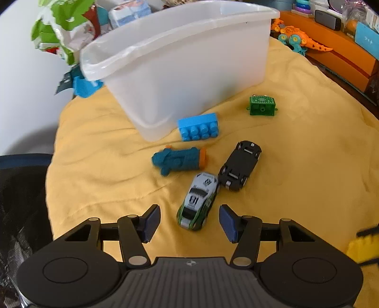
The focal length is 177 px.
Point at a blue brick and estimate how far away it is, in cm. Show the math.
Position in the image: (199, 127)
Edges: (179, 131), (217, 124)
Size in pixels = sqrt((217 - 179)**2 + (131 - 124)**2) = 39 px
True size ~ 4.6 cm
Distance from the camera = focal length * true size / size in pixels = 177 * 4.6 / 39 = 20.9 cm
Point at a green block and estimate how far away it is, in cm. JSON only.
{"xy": [262, 106], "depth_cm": 21.1}
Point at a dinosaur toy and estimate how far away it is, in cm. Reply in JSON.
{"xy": [298, 38], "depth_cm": 26.8}
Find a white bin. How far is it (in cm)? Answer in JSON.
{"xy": [180, 64], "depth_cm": 16.3}
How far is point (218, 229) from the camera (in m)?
0.163
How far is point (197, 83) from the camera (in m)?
0.197
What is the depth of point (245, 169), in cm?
17.5
